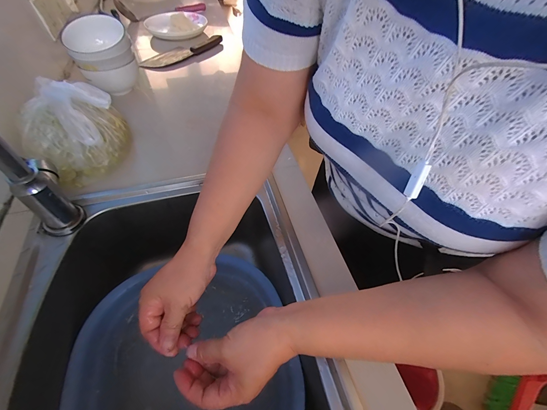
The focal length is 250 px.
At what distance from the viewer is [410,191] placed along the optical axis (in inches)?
7.25

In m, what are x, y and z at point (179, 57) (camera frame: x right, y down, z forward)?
(-0.265, -0.416, 0.704)

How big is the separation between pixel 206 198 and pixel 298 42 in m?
0.19

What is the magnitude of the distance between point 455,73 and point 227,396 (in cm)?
31.3

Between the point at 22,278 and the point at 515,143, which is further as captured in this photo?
the point at 22,278

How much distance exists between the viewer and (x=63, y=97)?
13.95 inches

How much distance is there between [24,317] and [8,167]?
18.2 cm

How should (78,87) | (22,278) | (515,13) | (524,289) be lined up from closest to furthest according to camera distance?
1. (515,13)
2. (524,289)
3. (22,278)
4. (78,87)

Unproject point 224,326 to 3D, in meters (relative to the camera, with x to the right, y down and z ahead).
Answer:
(-0.089, 0.221, 0.449)

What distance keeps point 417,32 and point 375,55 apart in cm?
2.9

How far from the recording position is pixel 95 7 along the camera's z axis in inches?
34.63

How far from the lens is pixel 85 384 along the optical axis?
0.34m

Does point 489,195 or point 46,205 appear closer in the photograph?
point 489,195

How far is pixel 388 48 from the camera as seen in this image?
0.18 meters

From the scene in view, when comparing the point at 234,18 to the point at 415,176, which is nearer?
the point at 415,176

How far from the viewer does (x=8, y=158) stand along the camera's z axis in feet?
0.91

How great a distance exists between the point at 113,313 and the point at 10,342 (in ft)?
0.41

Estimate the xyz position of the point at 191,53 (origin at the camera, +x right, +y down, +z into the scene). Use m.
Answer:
(-0.238, -0.439, 0.723)

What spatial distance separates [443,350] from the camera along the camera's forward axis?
0.20 m

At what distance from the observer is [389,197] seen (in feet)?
0.78

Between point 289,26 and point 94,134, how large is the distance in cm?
34.2

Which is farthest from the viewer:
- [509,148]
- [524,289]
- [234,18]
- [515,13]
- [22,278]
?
[234,18]

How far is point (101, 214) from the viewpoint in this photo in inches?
15.58
